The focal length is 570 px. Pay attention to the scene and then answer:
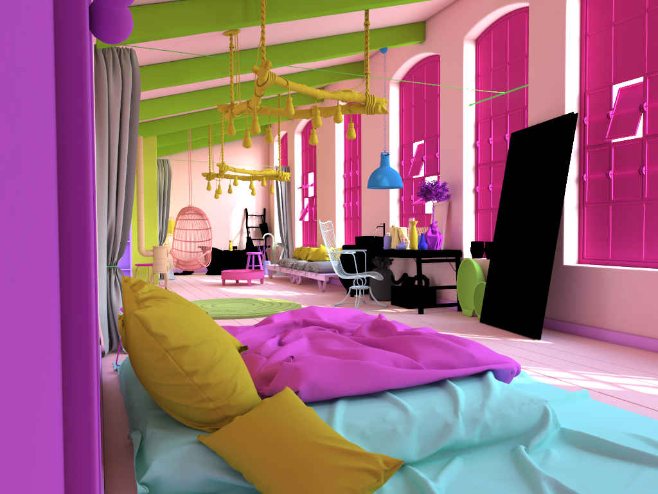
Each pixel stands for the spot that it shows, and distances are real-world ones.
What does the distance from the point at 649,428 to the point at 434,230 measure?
15.5 feet

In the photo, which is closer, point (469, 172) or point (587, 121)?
point (587, 121)

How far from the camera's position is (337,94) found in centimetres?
572

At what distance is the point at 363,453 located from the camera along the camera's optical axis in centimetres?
211

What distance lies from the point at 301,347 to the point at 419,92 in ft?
21.6

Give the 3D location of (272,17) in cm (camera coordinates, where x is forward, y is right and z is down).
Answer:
(539, -53, -223)

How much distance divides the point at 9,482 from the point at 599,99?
21.1 feet

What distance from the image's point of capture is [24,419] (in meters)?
0.21

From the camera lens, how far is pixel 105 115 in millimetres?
5127

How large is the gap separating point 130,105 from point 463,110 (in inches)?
168

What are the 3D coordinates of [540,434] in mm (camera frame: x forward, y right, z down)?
(2753, 1023, 873)

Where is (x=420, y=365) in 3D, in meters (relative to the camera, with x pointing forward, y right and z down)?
(3.04, 0.49, 0.60)

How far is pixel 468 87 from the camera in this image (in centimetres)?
752

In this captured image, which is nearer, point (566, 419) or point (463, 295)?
point (566, 419)

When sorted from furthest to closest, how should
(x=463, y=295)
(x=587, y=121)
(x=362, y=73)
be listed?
1. (x=362, y=73)
2. (x=463, y=295)
3. (x=587, y=121)

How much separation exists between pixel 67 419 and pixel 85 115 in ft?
0.75

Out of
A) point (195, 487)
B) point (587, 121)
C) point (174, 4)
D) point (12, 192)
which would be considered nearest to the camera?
point (12, 192)

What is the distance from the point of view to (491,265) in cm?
656

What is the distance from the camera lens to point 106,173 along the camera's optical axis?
5120 mm

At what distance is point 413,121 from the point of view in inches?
359

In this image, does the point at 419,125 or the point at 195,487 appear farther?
the point at 419,125

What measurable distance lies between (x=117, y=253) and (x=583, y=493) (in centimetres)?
424

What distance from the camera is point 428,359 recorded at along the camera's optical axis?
10.2 feet
